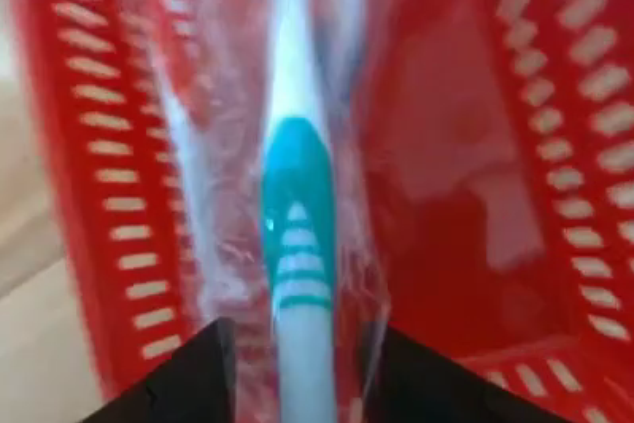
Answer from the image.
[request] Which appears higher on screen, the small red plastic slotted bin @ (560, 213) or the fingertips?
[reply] The small red plastic slotted bin @ (560, 213)
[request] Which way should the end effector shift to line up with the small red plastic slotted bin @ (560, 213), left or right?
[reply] Right
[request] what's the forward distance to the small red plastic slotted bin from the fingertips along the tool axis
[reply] Approximately 2.6 centimeters
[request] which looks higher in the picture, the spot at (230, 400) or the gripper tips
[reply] The gripper tips
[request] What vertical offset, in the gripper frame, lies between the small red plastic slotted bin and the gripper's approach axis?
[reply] Up: 2.2 centimeters
